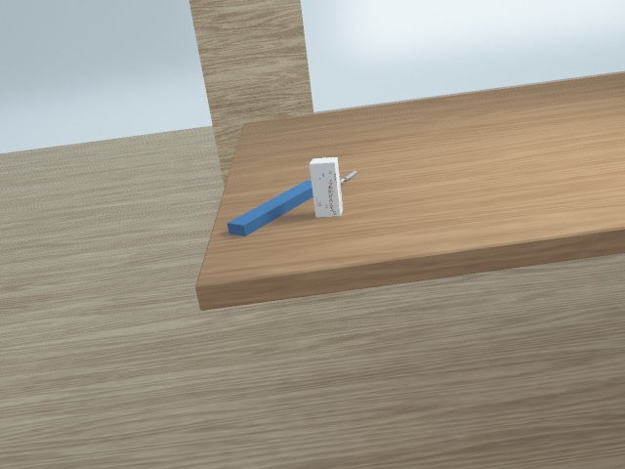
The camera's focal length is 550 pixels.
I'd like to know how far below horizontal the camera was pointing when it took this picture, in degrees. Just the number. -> 22
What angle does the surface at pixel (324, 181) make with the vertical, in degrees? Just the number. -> 0
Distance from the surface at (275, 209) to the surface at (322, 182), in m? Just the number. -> 0.07
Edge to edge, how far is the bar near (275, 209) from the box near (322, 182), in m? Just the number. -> 0.04
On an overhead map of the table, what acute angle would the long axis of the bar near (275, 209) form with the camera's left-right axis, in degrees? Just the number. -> 56
